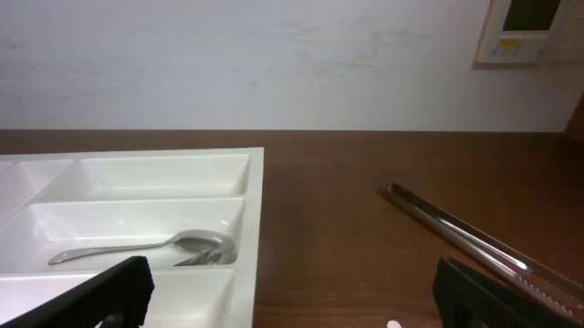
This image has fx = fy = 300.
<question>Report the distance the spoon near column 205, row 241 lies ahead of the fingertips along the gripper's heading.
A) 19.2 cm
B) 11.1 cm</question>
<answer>A)</answer>
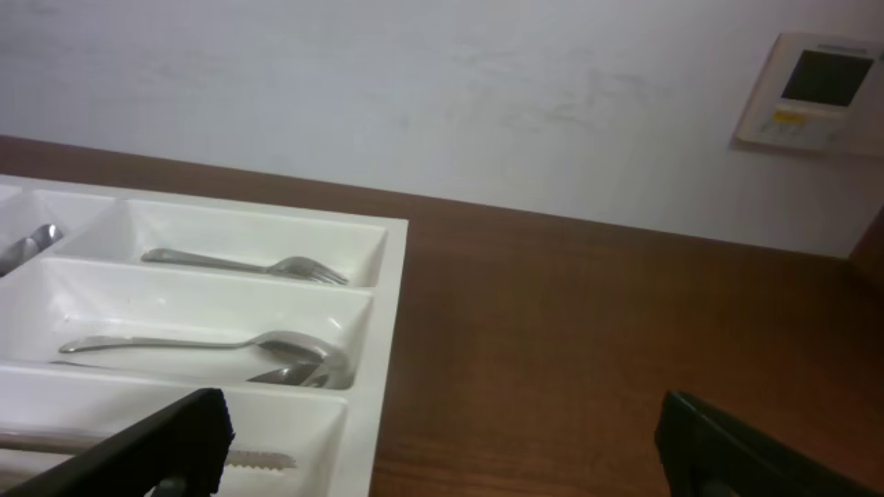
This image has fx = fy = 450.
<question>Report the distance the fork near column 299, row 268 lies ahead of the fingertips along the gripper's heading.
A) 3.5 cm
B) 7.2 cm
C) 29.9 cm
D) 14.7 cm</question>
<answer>C)</answer>
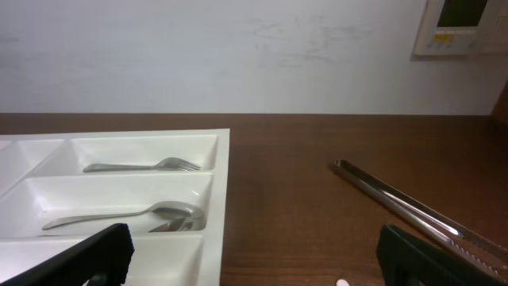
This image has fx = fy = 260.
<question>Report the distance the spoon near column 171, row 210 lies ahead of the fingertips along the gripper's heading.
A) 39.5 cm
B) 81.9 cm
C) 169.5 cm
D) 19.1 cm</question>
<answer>D)</answer>
